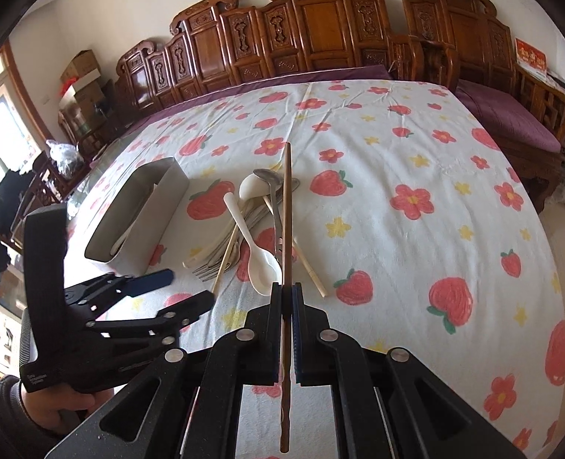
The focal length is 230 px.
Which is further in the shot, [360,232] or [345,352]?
[360,232]

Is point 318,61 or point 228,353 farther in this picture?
point 318,61

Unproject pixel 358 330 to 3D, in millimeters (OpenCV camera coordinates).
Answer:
(64, 85, 172)

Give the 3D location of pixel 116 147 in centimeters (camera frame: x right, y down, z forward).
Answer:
(-74.3, -37.2, 77.5)

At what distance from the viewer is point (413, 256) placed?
197 millimetres

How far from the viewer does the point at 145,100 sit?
4.515 ft

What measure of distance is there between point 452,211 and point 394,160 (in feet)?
0.367

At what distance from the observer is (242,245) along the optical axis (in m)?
0.258

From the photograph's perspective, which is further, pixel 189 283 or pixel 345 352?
pixel 189 283

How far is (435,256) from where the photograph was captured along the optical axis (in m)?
0.190

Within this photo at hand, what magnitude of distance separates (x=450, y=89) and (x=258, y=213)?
0.740 m

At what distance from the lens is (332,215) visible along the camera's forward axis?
25.2cm

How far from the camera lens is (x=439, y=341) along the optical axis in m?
0.143

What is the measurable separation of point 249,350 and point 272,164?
0.300 meters

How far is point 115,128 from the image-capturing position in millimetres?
1412

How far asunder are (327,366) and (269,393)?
12.9 cm

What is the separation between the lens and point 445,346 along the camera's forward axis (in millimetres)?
138

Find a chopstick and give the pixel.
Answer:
(286, 222)
